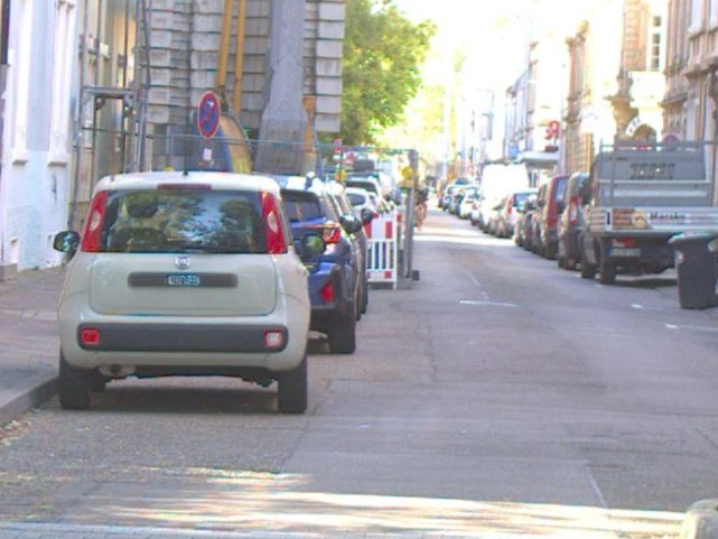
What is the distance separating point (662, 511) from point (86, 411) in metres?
6.86

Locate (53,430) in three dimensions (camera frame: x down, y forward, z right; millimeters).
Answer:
(933, 22248, -1776)

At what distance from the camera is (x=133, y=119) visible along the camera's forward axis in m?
62.1

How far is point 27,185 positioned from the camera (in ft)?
148

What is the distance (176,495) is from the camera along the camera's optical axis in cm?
1795

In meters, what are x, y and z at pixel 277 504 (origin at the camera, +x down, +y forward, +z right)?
(1.07, 17.57, -0.37)

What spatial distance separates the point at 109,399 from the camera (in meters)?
24.7

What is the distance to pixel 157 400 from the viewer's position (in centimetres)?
2532

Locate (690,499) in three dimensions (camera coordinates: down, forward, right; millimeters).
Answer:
(1103, 18742, 1600)

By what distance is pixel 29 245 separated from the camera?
45.4 m

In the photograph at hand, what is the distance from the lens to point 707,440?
23.2 meters

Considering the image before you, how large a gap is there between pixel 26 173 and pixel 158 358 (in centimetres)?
2093

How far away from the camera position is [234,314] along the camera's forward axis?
2429cm

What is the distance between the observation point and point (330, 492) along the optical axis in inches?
722
